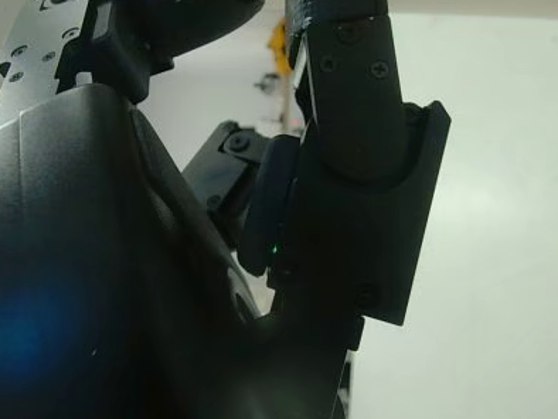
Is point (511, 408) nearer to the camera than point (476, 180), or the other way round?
point (511, 408)
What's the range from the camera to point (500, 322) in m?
0.272
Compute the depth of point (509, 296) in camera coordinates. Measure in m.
0.262
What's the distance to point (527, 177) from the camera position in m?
0.243
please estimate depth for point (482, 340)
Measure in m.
0.294
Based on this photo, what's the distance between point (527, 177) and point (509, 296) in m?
0.074
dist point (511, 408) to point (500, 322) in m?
0.049
